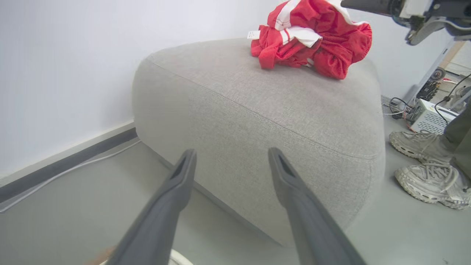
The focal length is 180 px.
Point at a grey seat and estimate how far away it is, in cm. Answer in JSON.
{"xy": [276, 110], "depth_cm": 28.2}
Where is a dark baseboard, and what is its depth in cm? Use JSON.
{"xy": [66, 162], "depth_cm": 48.5}
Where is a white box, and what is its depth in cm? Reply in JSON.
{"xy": [426, 116], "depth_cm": 91.8}
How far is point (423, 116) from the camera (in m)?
0.925
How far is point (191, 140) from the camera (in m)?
0.347
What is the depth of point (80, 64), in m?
0.413
